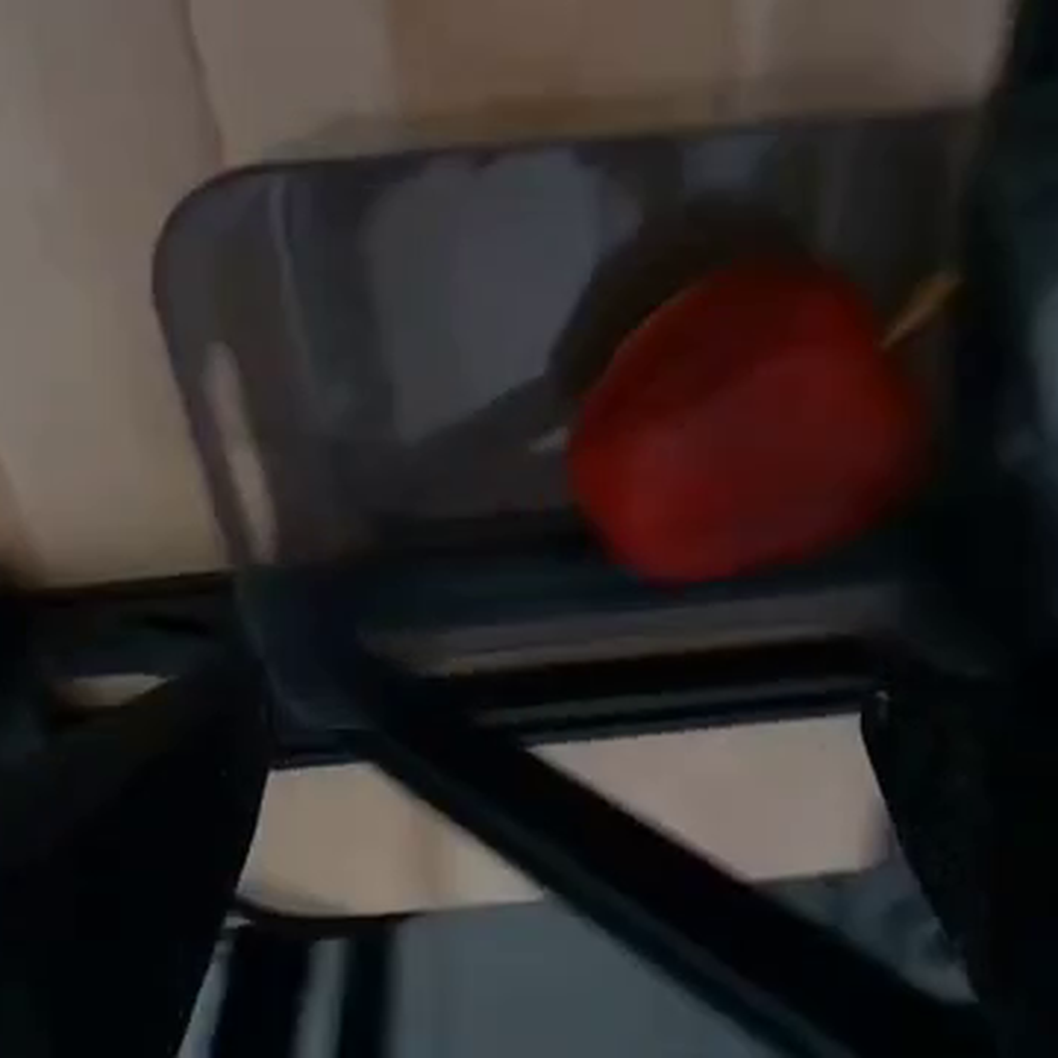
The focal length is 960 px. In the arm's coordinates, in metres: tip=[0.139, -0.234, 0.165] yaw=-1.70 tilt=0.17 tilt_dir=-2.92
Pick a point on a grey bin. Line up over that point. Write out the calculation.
Grey bin: at (409, 324)
Going straight down, the gripper lands at: (504, 299)
Offset right in the picture ≈ -0.026 m
Offset up in the picture ≈ -0.006 m
Picture right, in the arm's axes = (cos(yaw), sin(yaw)) = (cos(-1.70), sin(-1.70)) = (-0.129, -0.992)
Picture up, in the arm's axes = (-sin(yaw), cos(yaw)) = (0.992, -0.129)
Move = offset right * picture right + offset up * picture up = -0.026 * (-0.129, -0.992) + (-0.006) * (0.992, -0.129) = (-0.003, 0.027) m
New position = tip + move = (0.139, -0.234) + (-0.003, 0.027) = (0.136, -0.207) m
Length of the move = sqrt((-0.003)^2 + 0.027^2) = 0.027 m
Lined up before moving (within 0.02 m)? 0.027 >= 0.02, so no
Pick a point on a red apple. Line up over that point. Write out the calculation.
Red apple: at (750, 412)
Going straight down, the gripper lands at: (504, 299)
Offset right in the picture ≈ 0.053 m
Offset up in the picture ≈ -0.010 m
Picture right, in the arm's axes = (cos(yaw), sin(yaw)) = (cos(-1.70), sin(-1.70)) = (-0.129, -0.992)
Picture up, in the arm's axes = (-sin(yaw), cos(yaw)) = (0.992, -0.129)
Move = offset right * picture right + offset up * picture up = 0.053 * (-0.129, -0.992) + (-0.010) * (0.992, -0.129) = (-0.017, -0.051) m
New position = tip + move = (0.139, -0.234) + (-0.017, -0.051) = (0.122, -0.285) m
Length of the move = sqrt((-0.017)^2 + (-0.051)^2) = 0.054 m
Lined up before moving (within 0.02 m)? 0.054 >= 0.02, so no
